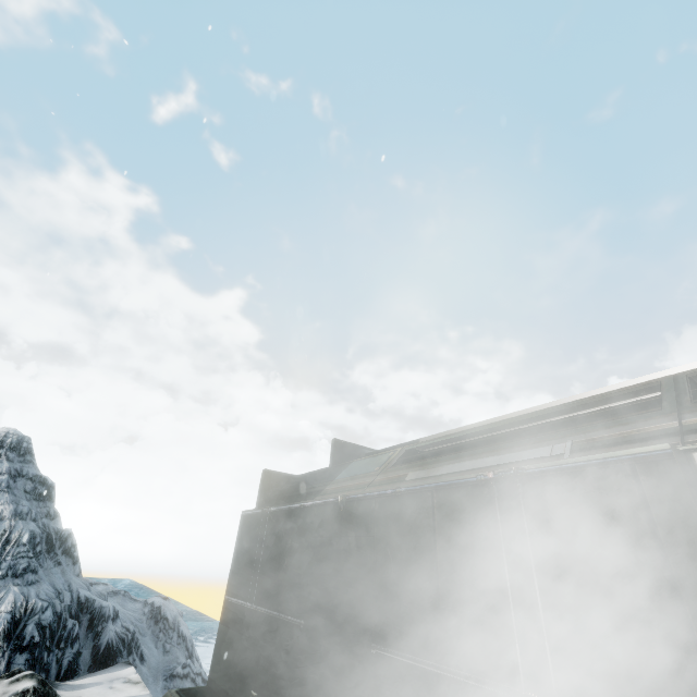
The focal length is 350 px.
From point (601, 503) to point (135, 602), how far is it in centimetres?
1407

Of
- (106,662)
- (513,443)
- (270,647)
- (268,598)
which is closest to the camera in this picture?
(513,443)

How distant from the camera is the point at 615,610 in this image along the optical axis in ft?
7.12

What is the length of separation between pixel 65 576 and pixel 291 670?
7.25 m

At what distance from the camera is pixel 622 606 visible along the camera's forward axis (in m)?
2.15

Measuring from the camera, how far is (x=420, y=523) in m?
3.57

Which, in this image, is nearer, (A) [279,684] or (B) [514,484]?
(B) [514,484]

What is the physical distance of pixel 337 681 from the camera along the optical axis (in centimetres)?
371

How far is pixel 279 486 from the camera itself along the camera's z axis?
311 inches

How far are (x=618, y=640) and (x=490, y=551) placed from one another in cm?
92

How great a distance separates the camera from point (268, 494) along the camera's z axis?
7668 millimetres

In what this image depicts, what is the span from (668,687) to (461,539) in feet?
4.78

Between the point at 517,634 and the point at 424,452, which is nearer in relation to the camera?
the point at 517,634

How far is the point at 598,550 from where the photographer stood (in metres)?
2.34

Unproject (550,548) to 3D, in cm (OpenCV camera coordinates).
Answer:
(149, 148, 257)

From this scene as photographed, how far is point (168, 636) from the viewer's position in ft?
31.7

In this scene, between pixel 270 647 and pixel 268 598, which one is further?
pixel 268 598

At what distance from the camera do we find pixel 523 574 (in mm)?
2654

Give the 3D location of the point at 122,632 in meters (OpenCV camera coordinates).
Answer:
(-5.20, 6.53, 8.02)

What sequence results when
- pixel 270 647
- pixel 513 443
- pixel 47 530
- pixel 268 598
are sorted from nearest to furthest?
pixel 513 443
pixel 270 647
pixel 268 598
pixel 47 530

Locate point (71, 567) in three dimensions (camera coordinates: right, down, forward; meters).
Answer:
(-6.85, 5.42, 8.61)

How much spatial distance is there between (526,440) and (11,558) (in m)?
10.3

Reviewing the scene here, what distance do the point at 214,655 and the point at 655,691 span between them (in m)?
6.73
